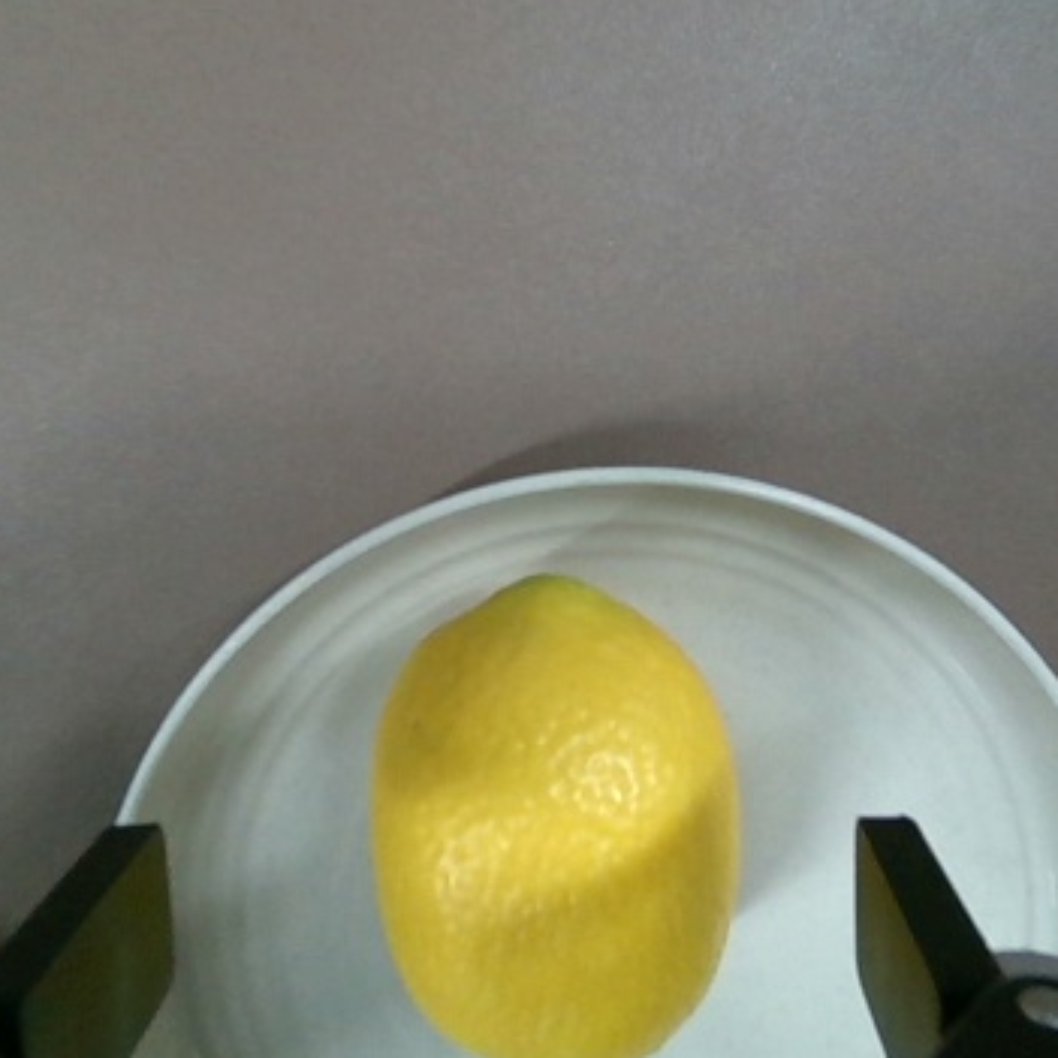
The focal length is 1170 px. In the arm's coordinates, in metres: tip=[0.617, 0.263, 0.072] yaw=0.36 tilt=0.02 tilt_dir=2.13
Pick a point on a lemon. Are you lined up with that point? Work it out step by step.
Lemon: at (556, 782)
Where the gripper would land: (520, 796)
Error right in the picture: about 0.005 m
Error up in the picture: about 0.002 m
Picture right, in the arm's axes = (cos(yaw), sin(yaw)) = (cos(0.36), sin(0.36)) = (0.936, 0.352)
Picture up, in the arm's axes = (-sin(yaw), cos(yaw)) = (-0.352, 0.936)
Move = error right * picture right + error up * picture up = 0.005 * (0.936, 0.352) + 0.002 * (-0.352, 0.936) = (0.004, 0.004) m
Goal = tip + move = (0.617, 0.263) + (0.004, 0.004) = (0.621, 0.267) m
Length of the move = sqrt(0.004^2 + 0.004^2) = 0.006 m
Lined up (within 0.02 m)? 0.006 < 0.02, so yes
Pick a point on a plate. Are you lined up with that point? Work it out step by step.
Plate: at (875, 691)
Where the gripper would land: (520, 796)
Error right in the picture: about 0.067 m
Error up in the picture: about -0.003 m
Picture right, in the arm's axes = (cos(yaw), sin(yaw)) = (cos(0.36), sin(0.36)) = (0.936, 0.352)
Picture up, in the arm's axes = (-sin(yaw), cos(yaw)) = (-0.352, 0.936)
Move = error right * picture right + error up * picture up = 0.067 * (0.936, 0.352) + (-0.003) * (-0.352, 0.936) = (0.064, 0.021) m
Goal = tip + move = (0.617, 0.263) + (0.064, 0.021) = (0.681, 0.284) m
Length of the move = sqrt(0.064^2 + 0.021^2) = 0.067 m
Lined up (within 0.02 m)? 0.067 >= 0.02, so no
